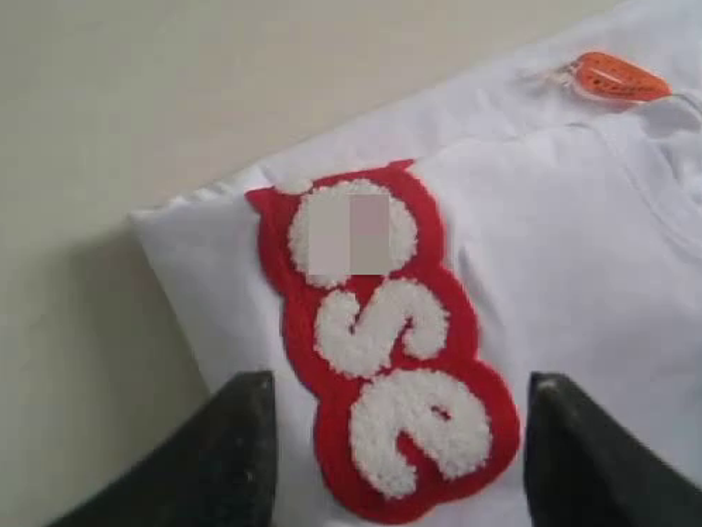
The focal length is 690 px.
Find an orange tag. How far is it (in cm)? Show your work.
Location: (616, 76)
Opposite edges: (572, 67), (668, 94)
Apparent size = sqrt((668 - 572)**2 + (94 - 67)**2) = 100 px
Actual size ~ 5.1 cm
Depth = focal length * actual size / apparent size = 690 * 5.1 / 100 = 35.2 cm
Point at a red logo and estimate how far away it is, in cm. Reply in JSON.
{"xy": [381, 341], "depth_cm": 24.4}
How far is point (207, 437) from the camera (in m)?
0.091
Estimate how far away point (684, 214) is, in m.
0.316
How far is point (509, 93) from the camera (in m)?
0.345
